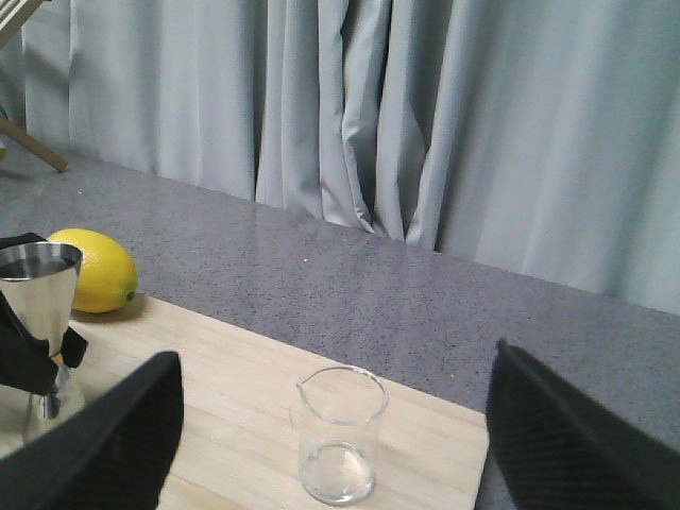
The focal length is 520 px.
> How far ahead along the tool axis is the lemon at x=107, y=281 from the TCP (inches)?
10.9 inches
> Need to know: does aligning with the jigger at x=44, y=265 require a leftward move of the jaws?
Yes
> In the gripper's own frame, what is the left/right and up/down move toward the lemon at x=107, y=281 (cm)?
Left by 18.2 centimeters and down by 10.1 centimeters
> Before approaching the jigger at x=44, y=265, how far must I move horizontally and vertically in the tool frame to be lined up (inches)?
Left by 6.7 inches and down by 1.9 inches
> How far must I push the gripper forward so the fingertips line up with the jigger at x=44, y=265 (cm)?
18.3 centimeters
